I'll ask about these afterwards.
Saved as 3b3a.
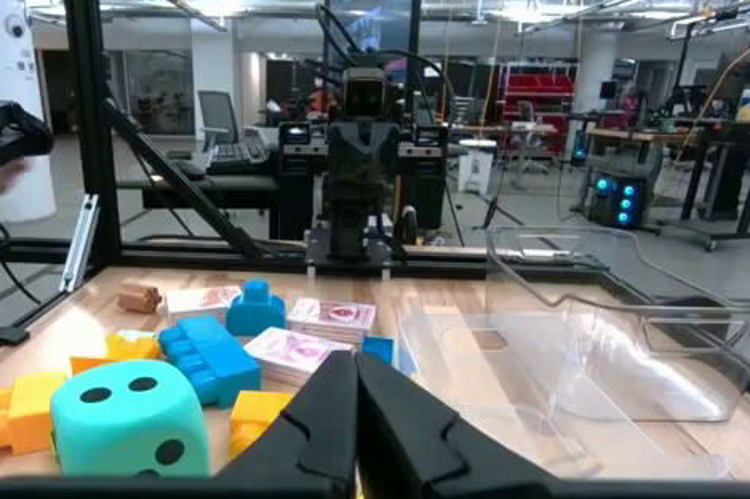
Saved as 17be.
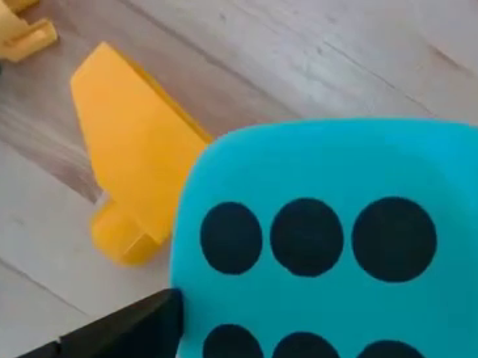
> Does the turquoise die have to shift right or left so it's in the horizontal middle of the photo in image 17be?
Left
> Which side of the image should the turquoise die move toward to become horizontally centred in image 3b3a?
Right
